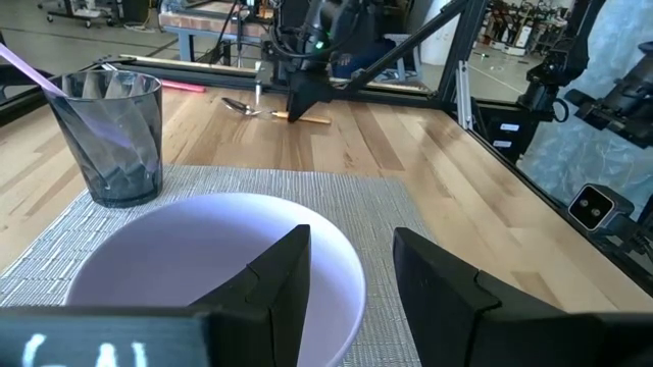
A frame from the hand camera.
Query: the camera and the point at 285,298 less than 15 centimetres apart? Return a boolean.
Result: true
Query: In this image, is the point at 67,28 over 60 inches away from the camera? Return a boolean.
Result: true
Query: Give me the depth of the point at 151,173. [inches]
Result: 13.1 inches
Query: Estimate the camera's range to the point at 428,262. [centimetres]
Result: 8.0 centimetres
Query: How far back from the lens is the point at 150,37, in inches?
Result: 161.0 inches
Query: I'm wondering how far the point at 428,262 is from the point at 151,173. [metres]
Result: 0.327 metres
